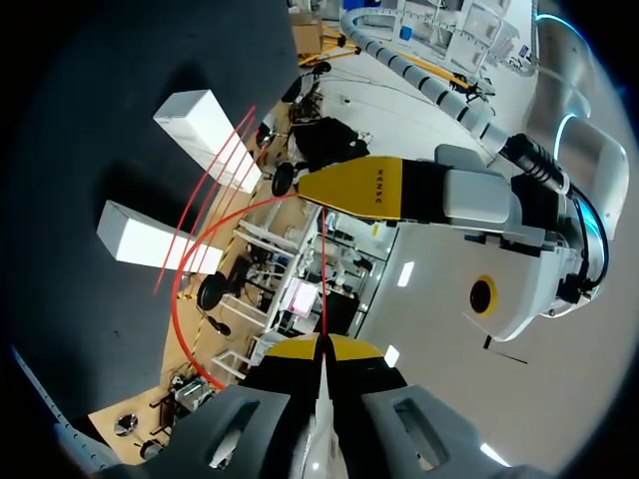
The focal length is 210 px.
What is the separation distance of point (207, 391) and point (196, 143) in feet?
8.971

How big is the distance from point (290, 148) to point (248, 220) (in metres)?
0.997

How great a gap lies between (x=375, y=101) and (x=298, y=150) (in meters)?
1.520

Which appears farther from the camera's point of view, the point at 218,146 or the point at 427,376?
the point at 427,376

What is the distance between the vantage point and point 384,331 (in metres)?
4.246

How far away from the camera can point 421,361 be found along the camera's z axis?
2257 millimetres

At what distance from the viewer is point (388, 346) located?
3.598 meters

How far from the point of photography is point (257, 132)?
1.686 metres

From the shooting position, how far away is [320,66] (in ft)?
4.633

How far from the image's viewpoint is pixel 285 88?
54.5 cm

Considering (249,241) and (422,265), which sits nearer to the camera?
(249,241)

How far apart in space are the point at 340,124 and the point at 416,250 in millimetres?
3824

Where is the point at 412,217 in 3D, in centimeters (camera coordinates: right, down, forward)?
(3.6, -1.1, 8.1)

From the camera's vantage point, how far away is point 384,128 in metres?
2.690

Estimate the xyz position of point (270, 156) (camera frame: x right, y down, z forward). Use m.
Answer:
(-0.594, -0.956, 2.102)

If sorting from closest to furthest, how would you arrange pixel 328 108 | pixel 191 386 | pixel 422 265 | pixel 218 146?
pixel 218 146, pixel 191 386, pixel 328 108, pixel 422 265

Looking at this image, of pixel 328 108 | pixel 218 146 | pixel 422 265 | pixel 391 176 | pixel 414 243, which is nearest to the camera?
pixel 391 176

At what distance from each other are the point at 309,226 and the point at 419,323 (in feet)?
7.740

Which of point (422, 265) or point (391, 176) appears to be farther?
point (422, 265)

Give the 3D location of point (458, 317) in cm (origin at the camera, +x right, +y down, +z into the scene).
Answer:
(154.3, 85.0, 195.8)

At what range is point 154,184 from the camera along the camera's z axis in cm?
29.4

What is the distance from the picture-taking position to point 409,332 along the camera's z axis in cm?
306.9

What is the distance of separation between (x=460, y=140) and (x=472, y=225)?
10.123ft
